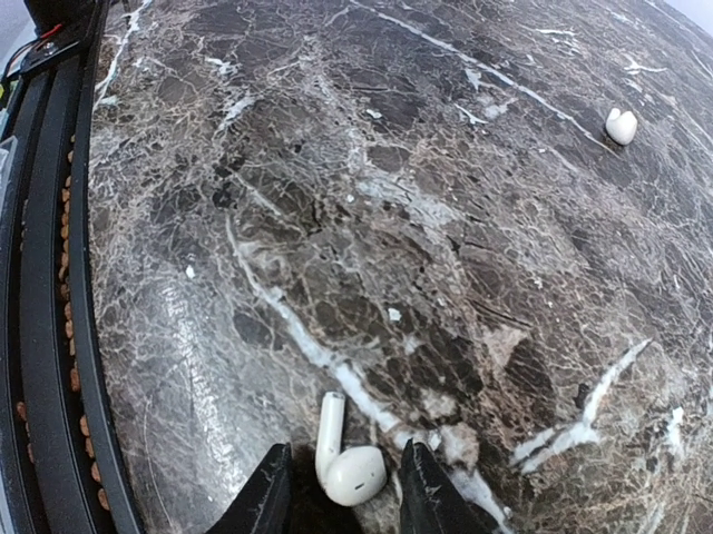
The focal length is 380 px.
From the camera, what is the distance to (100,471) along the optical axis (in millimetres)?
93

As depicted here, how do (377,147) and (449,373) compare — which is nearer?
(449,373)

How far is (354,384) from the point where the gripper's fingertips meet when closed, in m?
0.02

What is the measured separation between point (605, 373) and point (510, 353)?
3.7 cm

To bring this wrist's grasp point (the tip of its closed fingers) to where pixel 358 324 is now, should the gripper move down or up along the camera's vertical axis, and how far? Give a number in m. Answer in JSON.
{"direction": "up", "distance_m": 0.035}

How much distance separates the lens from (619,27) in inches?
9.45

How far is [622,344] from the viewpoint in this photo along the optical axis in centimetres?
10.9

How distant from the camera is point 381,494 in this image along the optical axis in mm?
92

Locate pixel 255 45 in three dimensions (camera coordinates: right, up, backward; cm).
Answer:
(-5.4, 13.5, -20.0)

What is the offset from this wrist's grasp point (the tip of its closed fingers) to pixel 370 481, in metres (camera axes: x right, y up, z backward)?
(0.006, -0.002, 0.007)

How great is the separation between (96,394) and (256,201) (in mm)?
91

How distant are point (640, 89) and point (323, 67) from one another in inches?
8.40

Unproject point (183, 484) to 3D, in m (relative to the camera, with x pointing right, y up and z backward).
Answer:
(-0.048, -0.064, -0.093)

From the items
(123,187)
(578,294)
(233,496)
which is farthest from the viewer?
(123,187)

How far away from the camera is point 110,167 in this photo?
154mm

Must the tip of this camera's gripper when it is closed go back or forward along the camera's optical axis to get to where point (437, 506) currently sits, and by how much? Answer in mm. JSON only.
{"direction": "back", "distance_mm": 31}

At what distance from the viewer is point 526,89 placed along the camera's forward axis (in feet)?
0.58

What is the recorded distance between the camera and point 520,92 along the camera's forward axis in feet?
0.57

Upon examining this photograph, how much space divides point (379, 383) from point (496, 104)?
0.15 meters

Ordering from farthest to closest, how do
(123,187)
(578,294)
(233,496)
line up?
(123,187) → (578,294) → (233,496)

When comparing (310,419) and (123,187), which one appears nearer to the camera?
(310,419)

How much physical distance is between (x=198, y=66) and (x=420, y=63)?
0.13 metres

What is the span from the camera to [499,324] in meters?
0.12

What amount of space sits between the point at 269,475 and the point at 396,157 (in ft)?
0.41

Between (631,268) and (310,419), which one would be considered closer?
(310,419)

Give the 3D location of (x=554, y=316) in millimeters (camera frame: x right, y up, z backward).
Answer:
(71, -16, -116)

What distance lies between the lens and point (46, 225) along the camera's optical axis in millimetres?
140
